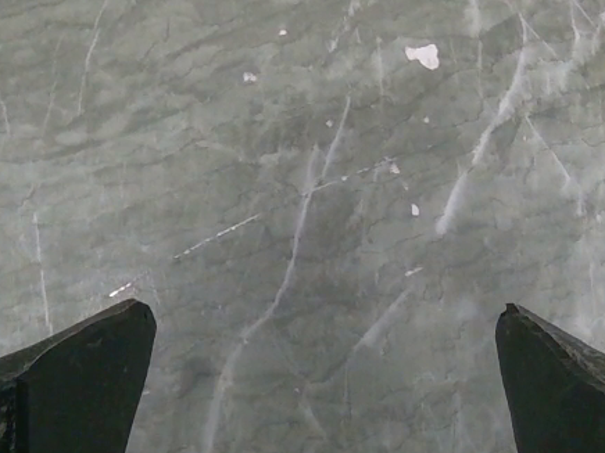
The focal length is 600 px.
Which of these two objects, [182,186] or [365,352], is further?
[182,186]

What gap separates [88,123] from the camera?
0.207 meters

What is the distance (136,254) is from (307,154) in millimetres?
63

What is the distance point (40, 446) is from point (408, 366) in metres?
0.106

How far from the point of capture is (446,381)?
0.564 feet

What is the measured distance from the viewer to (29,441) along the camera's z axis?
9.4 centimetres

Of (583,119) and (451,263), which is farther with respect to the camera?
(583,119)

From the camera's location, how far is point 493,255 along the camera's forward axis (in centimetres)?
18.7

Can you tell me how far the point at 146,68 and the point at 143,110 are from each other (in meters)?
0.017

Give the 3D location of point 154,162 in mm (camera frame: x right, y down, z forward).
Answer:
(-48, -21, 201)

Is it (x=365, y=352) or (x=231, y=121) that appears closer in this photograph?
(x=365, y=352)

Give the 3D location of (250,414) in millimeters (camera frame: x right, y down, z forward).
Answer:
(-14, 53, 170)

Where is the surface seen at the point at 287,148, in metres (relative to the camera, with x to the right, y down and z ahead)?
(-0.004, -0.026, 0.203)

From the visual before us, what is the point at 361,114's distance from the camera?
0.208 metres

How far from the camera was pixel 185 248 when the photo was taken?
0.189 m

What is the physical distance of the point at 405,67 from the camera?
8.47 inches

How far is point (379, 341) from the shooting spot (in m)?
0.177

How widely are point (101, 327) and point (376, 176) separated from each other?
107 mm

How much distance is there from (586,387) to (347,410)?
0.090m

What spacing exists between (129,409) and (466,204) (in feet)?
0.393

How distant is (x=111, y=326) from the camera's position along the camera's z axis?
12.5cm
